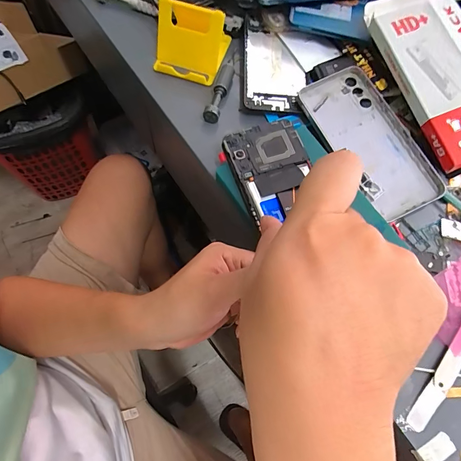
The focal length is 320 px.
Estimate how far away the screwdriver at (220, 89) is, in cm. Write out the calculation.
Opposite edges: (230, 62), (208, 123)
Physical size across the line of sight ≈ 7.1 cm
Size in the image = √((230 - 208)² + (123 - 62)²) = 65 px
Distance from the camera = focal length × physical size / size in the image = 320 × 7.1 / 65 = 35.0 cm
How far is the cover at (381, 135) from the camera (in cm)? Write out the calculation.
Opposite edges: (323, 79), (421, 208)
Physical size across the line of sight ≈ 16.4 cm
Size in the image = √((421 - 323)² + (208 - 79)²) = 162 px
Distance from the camera = focal length × physical size / size in the image = 320 × 16.4 / 162 = 32.4 cm
